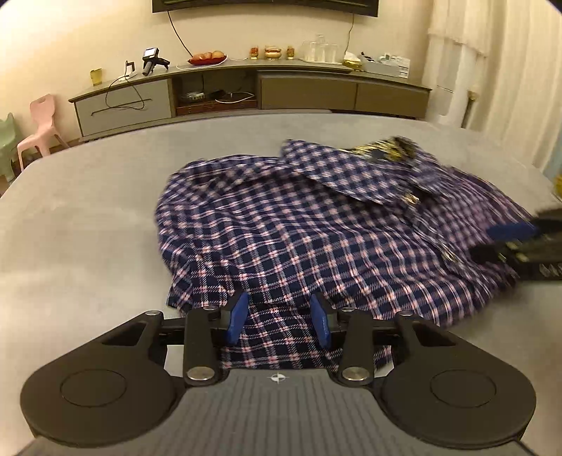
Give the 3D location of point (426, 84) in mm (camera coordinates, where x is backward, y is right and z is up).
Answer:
(-1405, 1023, 1076)

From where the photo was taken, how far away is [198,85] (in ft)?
4.565

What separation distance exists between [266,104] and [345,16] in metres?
0.891

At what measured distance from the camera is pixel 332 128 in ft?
1.438

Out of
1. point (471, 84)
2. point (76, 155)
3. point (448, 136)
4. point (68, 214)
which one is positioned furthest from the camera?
point (471, 84)

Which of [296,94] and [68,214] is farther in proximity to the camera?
[296,94]

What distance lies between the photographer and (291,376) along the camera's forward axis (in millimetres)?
60

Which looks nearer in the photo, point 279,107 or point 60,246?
point 60,246

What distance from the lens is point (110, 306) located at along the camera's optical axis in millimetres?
172

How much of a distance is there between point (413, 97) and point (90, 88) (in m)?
2.204

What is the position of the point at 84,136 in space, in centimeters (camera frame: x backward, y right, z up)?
(-126.4, -127.5, 65.4)

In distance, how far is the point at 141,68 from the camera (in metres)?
1.267

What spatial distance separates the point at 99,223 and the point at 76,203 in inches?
3.08

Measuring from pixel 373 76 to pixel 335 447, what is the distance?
1.769 metres

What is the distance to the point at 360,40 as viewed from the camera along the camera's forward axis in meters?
1.386

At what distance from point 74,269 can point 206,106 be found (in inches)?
56.81

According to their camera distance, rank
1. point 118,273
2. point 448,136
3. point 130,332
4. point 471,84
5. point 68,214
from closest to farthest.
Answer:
point 130,332 → point 118,273 → point 68,214 → point 448,136 → point 471,84

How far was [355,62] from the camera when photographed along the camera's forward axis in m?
1.393

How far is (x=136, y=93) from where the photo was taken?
3.876ft

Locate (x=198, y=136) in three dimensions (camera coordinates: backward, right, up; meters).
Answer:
(-0.395, -0.135, 0.166)

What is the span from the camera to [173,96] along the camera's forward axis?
4.152ft

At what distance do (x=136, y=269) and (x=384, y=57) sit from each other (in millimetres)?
1947

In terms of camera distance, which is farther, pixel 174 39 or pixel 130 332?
pixel 174 39
